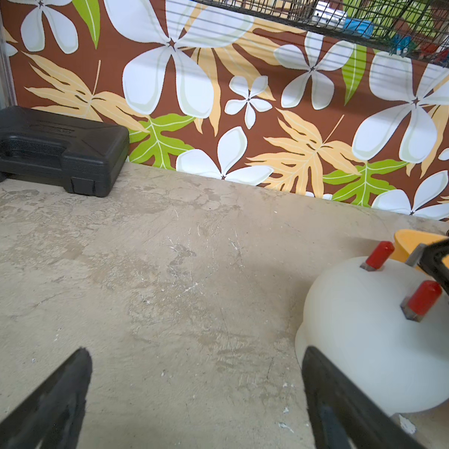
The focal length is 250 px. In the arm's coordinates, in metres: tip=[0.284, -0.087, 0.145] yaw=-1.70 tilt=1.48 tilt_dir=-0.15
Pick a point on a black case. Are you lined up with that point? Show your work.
Black case: pixel (36, 147)
Spot straight below the gripper: below the picture
Offset right in the picture ≈ -0.236 m
Offset up in the picture ≈ 0.329 m
Picture right, in the arm's axes = (cos(yaw), sin(yaw)) = (cos(-1.70), sin(-1.70)) = (-0.129, -0.992)
Picture up, in the arm's axes = (-sin(yaw), cos(yaw)) = (0.992, -0.129)
Move = offset right · picture right + offset up · picture up = -0.236 · (-0.129, -0.992) + 0.329 · (0.992, -0.129) = (0.357, 0.192) m
Goal = tip + move = (0.284, -0.087) + (0.357, 0.192) = (0.641, 0.105) m
Length of the move = √(0.357² + 0.192²) = 0.405 m
Lined up (within 0.02 m)? 0.405 ≥ 0.02, so no
